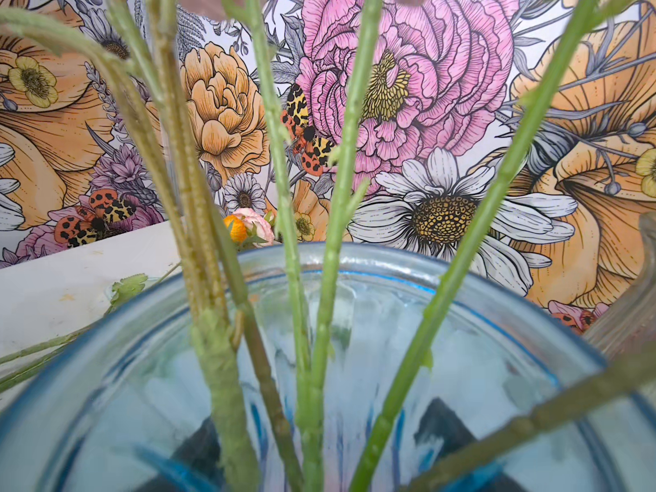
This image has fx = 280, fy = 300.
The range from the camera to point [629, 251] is 362 mm.
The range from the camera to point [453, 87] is 407 mm.
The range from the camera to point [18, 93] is 459 mm.
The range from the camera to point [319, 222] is 588 mm.
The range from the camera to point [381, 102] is 460 mm.
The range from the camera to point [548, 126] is 368 mm.
